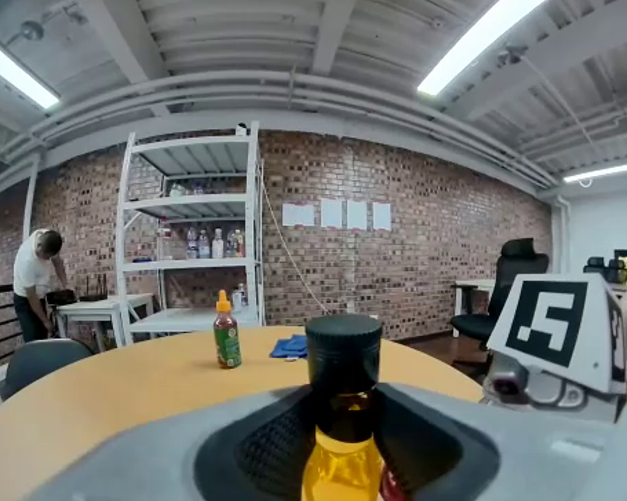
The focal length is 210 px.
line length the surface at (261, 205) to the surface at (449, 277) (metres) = 2.4
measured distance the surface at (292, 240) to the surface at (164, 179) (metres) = 1.4
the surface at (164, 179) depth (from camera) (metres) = 1.9
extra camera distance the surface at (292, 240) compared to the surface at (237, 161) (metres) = 0.3
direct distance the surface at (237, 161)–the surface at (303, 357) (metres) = 1.8
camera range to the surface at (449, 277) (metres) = 2.3
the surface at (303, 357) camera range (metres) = 0.5
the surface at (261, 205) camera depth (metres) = 2.0
